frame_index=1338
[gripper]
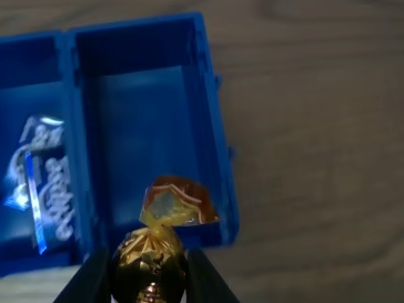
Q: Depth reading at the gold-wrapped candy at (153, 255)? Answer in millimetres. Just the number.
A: 88
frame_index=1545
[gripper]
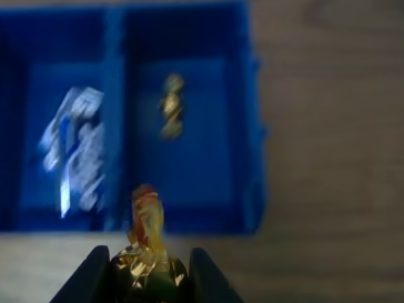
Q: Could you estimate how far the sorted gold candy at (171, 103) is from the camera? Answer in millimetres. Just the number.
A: 323
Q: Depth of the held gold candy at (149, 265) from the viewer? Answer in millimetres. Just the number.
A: 85
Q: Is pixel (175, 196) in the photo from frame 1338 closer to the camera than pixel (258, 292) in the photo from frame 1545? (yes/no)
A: yes
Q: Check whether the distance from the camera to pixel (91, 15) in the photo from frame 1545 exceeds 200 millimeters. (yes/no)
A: yes
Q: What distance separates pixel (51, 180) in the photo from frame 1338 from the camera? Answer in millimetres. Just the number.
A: 257
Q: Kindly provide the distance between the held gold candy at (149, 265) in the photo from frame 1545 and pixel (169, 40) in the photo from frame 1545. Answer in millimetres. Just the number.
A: 251
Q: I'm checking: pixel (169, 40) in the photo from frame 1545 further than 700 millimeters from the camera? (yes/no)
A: no
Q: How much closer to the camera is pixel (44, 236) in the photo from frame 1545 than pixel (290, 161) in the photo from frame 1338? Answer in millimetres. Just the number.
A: 45
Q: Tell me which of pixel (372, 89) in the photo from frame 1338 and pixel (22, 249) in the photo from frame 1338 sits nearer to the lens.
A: pixel (22, 249) in the photo from frame 1338
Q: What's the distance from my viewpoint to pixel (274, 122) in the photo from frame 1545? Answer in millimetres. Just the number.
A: 339
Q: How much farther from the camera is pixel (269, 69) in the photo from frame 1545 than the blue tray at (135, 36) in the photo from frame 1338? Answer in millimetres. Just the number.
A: 85
